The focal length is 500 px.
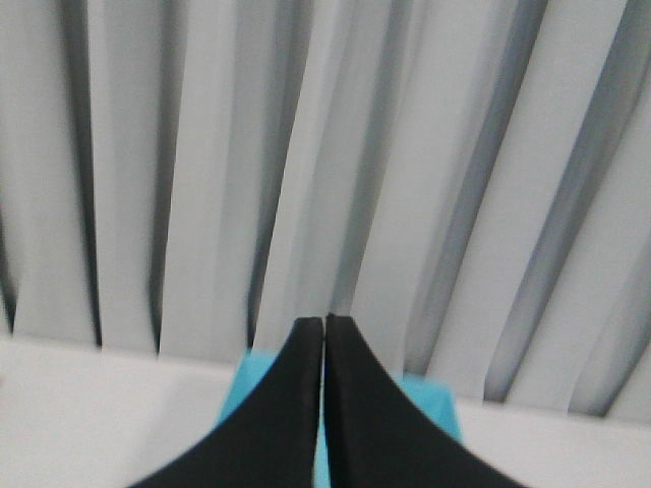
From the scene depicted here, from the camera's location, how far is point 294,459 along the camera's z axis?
62 mm

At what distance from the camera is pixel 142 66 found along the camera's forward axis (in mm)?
543

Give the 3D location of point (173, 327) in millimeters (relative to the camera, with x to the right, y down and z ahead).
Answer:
(-201, 129, 680)

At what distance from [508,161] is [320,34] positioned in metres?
0.244

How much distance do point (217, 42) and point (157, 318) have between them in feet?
1.251

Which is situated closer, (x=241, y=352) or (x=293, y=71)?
(x=293, y=71)

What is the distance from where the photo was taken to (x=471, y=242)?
605 mm

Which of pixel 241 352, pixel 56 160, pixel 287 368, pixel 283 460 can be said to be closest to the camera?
pixel 283 460

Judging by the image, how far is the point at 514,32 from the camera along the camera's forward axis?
52.4 cm

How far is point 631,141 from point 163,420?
0.614 meters

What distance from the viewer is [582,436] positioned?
0.671 meters

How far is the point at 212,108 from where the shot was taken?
0.530 metres

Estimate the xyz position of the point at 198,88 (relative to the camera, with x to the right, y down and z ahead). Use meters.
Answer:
(-0.130, -0.151, 0.529)

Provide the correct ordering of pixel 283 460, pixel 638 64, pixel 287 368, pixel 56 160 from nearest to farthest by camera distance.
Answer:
pixel 283 460, pixel 287 368, pixel 638 64, pixel 56 160

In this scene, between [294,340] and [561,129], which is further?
[561,129]

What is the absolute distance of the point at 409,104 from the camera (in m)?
0.543

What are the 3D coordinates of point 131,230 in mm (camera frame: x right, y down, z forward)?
(-230, -2, 607)

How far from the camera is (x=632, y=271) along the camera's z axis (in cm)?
62.7

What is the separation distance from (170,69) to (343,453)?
56.2 centimetres

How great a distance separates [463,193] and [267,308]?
286 mm

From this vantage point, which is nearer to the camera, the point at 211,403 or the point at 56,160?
the point at 56,160

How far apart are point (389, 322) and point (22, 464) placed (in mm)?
436

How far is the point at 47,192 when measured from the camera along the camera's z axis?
589mm
